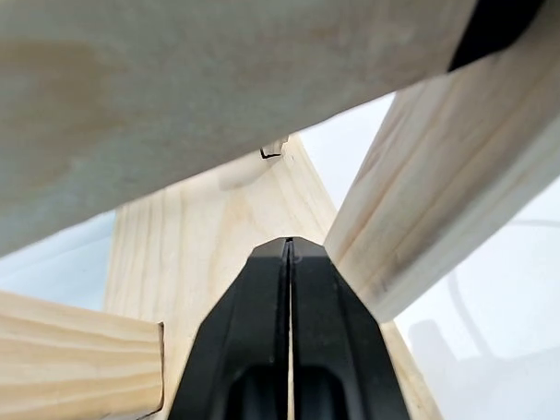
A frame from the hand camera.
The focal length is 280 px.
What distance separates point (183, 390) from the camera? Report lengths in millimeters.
Maybe 53 millimeters.
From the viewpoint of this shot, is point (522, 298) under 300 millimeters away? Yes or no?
Yes.
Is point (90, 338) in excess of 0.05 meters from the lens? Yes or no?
Yes.
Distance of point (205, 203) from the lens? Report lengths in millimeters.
Its depth is about 221 millimeters.
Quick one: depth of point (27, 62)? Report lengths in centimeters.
Roughly 4.8 centimeters.
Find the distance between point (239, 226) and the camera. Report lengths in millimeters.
That's 202 millimeters.
